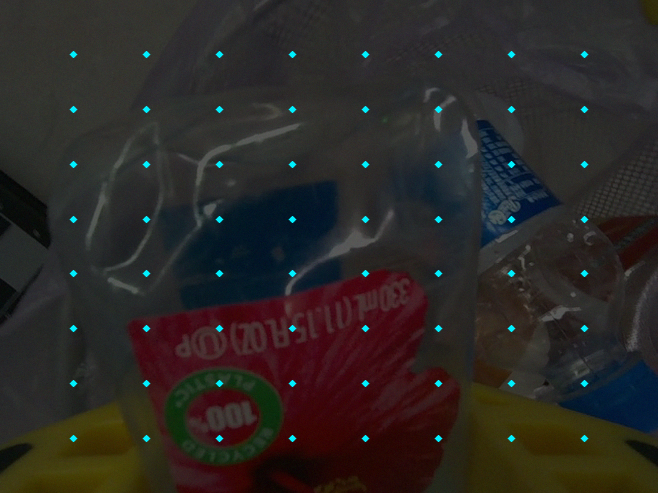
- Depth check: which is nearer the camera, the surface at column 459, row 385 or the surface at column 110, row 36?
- Comparing the surface at column 459, row 385 and the surface at column 110, row 36, the smaller distance from the camera belongs to the surface at column 459, row 385.
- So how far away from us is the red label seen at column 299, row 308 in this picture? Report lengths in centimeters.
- From the look of it, the red label seen at column 299, row 308 is 5.5 cm from the camera.
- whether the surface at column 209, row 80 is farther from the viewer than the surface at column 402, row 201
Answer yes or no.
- yes
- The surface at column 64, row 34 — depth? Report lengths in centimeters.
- The camera sees the surface at column 64, row 34 at a depth of 38.7 cm.
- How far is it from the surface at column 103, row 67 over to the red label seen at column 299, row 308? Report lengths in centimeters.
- Measured point to point, the surface at column 103, row 67 and the red label seen at column 299, row 308 are 43.3 cm apart.
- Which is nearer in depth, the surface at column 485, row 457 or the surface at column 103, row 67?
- Looking at the surface at column 485, row 457 and the surface at column 103, row 67, the camera sits closer to the surface at column 485, row 457.
